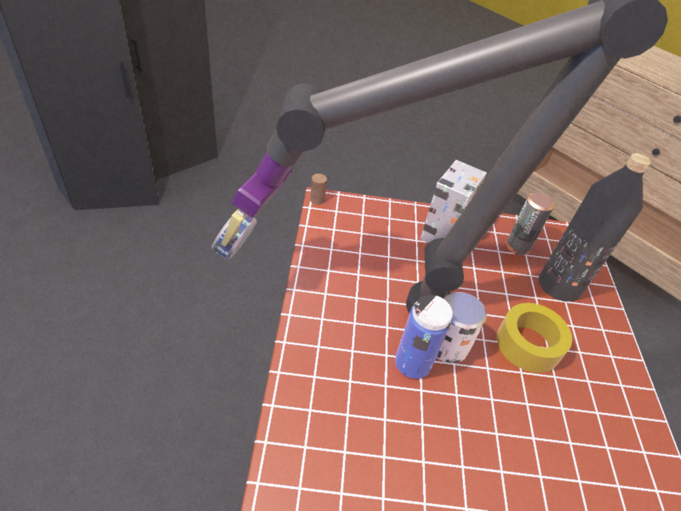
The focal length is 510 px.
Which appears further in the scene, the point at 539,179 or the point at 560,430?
the point at 539,179

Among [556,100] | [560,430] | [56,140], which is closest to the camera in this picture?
[556,100]

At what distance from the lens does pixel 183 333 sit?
1.798m

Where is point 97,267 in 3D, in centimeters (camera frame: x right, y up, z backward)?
(-93.1, -4.7, -195.9)

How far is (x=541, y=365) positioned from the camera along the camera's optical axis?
86.9 cm

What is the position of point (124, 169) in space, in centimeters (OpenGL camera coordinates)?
(-87.2, 34.6, -206.5)

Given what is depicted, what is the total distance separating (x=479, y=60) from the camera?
0.595 m

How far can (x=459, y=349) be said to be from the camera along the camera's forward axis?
846 millimetres

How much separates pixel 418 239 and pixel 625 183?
0.401 m

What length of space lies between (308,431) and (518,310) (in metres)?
0.429

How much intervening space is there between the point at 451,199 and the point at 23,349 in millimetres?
1507

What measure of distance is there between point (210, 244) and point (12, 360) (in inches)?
31.29

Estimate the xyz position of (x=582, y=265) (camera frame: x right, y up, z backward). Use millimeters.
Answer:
(442, -18, -933)

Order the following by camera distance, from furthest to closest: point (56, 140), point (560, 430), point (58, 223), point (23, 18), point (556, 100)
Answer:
point (58, 223)
point (56, 140)
point (23, 18)
point (560, 430)
point (556, 100)

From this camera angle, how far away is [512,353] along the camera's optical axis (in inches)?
34.77

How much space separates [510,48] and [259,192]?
1.242 ft

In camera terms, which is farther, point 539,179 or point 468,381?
point 539,179

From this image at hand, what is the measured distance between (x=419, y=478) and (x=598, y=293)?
0.557 meters

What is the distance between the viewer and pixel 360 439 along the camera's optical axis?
77.1 centimetres

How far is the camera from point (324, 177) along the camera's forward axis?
3.606ft

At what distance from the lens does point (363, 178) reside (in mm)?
2514

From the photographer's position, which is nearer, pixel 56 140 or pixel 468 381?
pixel 468 381

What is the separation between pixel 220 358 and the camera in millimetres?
1743
